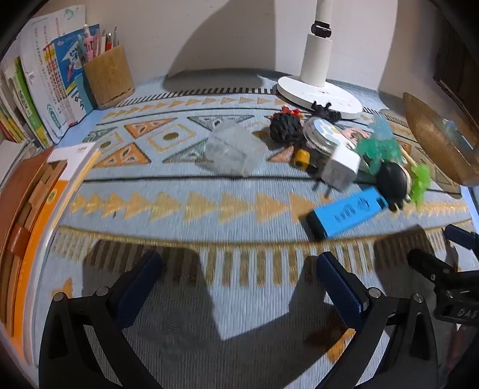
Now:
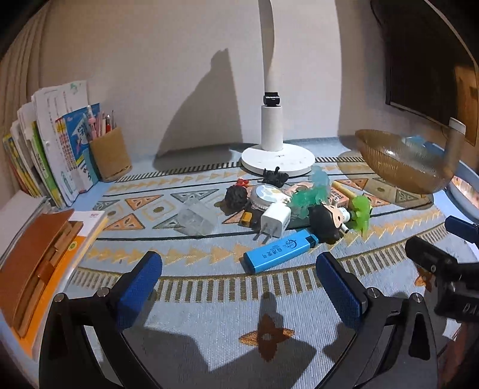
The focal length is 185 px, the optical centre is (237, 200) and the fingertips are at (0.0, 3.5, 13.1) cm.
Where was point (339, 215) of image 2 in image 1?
[409, 180]
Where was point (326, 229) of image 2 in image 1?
[399, 194]
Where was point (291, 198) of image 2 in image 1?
[355, 144]
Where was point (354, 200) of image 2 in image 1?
[416, 167]
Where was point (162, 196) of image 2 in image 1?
[175, 120]
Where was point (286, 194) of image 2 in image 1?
[346, 138]
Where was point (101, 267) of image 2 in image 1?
[89, 225]
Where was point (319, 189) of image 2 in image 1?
[392, 143]
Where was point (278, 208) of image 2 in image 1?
[346, 153]
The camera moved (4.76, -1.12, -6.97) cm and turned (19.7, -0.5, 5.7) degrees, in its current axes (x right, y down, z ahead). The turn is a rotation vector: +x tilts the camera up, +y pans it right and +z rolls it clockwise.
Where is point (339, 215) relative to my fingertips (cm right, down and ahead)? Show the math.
In image 1: (409, 180)
Lens distortion: too large to triangulate
Estimated depth ≈ 18.6 cm
Right of the camera ≈ 11.6 cm
Down from the camera ≈ 1.8 cm
Offset = (right, down, depth) − fingertips = (11.6, 1.8, 18.6) − (0.0, 3.5, 13.1) = (11.6, -1.7, 5.5) cm
Between the fingers? no
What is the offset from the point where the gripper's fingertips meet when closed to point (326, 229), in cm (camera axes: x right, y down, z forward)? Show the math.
In image 1: (399, 194)
Lens distortion: too large to triangulate
Estimated depth ≈ 18.2 cm
Right of the camera ≈ 9.7 cm
Down from the camera ≈ 3.3 cm
Offset = (right, down, depth) − fingertips = (9.7, 3.3, 18.2) − (0.0, 3.5, 13.1) = (9.7, -0.2, 5.1) cm
Between the fingers? no
